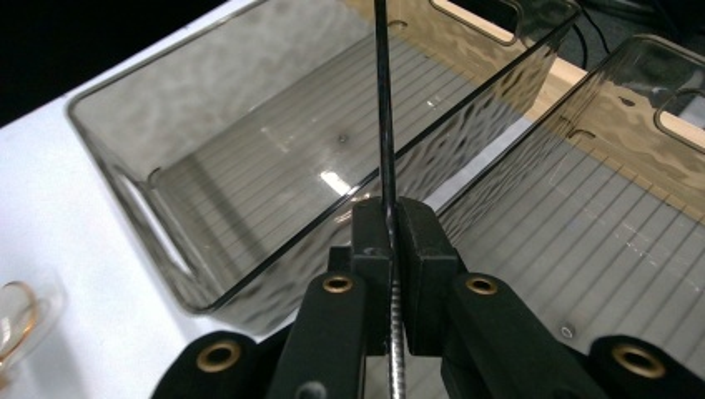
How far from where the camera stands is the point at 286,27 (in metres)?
0.26

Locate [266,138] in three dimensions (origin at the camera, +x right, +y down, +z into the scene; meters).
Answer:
(-0.064, -0.046, 0.272)

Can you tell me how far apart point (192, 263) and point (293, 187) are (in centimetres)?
8.1

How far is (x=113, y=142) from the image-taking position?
0.23 m

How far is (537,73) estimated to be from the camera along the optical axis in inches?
8.80

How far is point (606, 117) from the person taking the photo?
0.23 metres

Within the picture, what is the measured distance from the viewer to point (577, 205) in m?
0.23

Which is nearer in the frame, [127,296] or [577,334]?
[577,334]

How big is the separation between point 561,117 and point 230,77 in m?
0.21

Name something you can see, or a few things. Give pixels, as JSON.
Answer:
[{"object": "chopstick", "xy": [384, 125]}]

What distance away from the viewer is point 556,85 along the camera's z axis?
0.27 metres

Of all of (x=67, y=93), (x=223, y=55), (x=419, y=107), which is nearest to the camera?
(x=223, y=55)

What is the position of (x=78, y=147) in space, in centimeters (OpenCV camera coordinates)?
(-21.9, -4.2, 28.7)

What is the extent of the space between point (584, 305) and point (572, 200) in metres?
0.07

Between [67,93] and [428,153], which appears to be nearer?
[428,153]

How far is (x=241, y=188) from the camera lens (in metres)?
0.25

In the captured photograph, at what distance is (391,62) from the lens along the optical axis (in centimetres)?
30.0

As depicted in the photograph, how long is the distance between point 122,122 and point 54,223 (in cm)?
9.9
